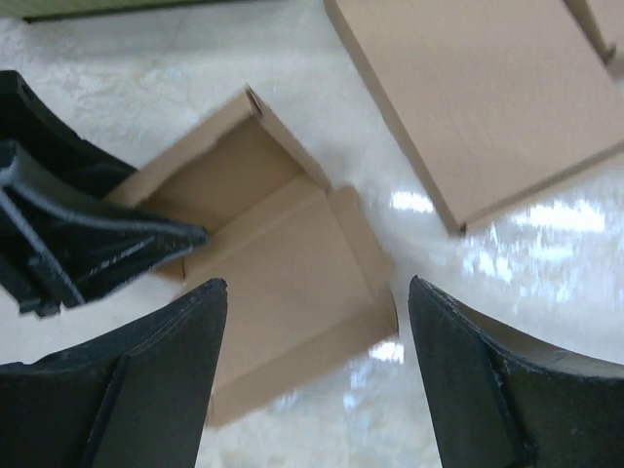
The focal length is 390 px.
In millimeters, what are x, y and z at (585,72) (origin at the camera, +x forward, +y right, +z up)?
(178, 125, 79)

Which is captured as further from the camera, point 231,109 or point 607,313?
point 607,313

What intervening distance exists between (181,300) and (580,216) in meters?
0.224

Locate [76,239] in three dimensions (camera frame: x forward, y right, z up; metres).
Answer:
(0.197, -0.126, 0.000)

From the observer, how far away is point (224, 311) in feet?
0.476

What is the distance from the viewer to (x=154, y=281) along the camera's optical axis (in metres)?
0.302

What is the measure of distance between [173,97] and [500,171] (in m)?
0.245

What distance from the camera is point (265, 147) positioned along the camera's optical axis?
0.219 m

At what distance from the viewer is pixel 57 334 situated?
1.078 feet

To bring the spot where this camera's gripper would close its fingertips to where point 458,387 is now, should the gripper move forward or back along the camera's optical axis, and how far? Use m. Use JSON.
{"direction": "back", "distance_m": 0.054}

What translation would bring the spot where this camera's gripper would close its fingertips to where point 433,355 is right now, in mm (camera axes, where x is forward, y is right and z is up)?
(-32, 36, -18)

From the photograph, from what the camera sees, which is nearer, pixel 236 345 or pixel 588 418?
pixel 588 418

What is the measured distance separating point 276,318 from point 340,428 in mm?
90

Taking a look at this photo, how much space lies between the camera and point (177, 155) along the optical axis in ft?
0.661

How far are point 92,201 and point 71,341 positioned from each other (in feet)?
0.655

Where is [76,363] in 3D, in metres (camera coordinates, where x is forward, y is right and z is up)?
(0.067, -0.043, -0.022)

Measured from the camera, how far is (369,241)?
23.1cm

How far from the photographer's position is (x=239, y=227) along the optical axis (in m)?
0.276

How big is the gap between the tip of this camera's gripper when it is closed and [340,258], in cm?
8.8

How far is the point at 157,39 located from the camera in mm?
305

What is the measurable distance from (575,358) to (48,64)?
43.0cm

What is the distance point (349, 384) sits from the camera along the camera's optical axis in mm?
258

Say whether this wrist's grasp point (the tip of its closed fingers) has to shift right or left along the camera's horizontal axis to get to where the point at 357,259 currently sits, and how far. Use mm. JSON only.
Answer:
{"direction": "right", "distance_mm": 24}

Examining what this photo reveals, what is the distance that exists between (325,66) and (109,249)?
0.598ft

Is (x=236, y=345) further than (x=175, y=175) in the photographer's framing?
Yes

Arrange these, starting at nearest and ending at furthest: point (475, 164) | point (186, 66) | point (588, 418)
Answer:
point (588, 418) → point (475, 164) → point (186, 66)

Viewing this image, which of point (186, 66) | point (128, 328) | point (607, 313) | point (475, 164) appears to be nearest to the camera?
point (128, 328)
